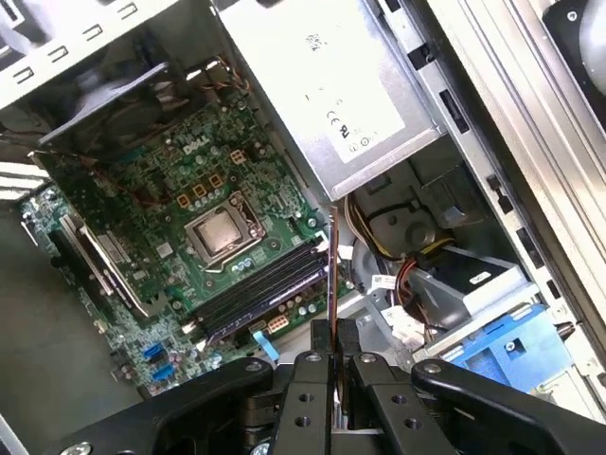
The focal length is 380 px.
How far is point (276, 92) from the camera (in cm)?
22.0
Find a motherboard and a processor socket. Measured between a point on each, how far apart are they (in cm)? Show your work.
Motherboard: at (187, 241), depth ≈ 36.6 cm
Processor socket: at (230, 227), depth ≈ 36.3 cm
Difference across the image ≈ 4.4 cm
Depth difference = 36.6 − 36.3 = 0.3 cm
Distance = √(difference across the image² + depth difference²) = √(4.4² + 0.3²) = 4.4 cm
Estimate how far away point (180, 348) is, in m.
0.376
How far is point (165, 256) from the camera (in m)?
0.369
